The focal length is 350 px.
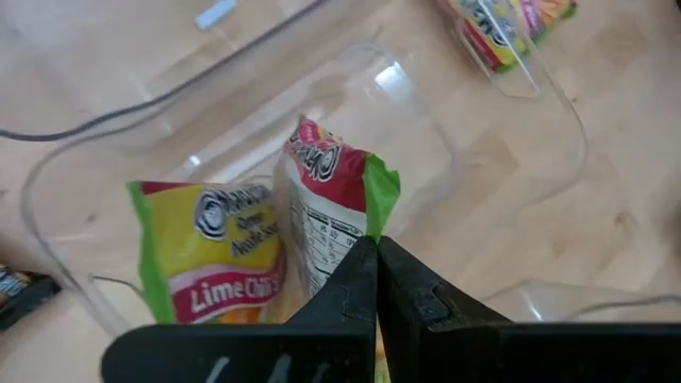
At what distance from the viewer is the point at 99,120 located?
0.758 ft

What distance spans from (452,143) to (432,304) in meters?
0.259

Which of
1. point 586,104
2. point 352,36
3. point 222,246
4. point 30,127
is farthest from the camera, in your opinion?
point 586,104

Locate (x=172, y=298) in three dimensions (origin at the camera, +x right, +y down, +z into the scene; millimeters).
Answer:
(-60, 36, 120)

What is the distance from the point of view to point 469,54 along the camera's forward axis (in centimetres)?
30.9

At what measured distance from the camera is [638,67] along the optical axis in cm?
36.3

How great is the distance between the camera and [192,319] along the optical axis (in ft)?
0.412

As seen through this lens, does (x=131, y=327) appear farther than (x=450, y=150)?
No

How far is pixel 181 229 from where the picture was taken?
12.9cm

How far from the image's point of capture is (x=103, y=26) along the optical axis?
0.767ft

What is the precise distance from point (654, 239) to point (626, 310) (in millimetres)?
82

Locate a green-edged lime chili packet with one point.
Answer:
(324,217)

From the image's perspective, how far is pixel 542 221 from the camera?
12.74 inches

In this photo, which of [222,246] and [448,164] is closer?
[222,246]

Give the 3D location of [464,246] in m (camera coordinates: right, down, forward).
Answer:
(0.106, 0.044, 0.301)

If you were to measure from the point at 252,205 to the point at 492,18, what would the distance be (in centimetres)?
24.7

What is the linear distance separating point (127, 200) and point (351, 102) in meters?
0.179

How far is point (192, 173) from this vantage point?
24.5cm
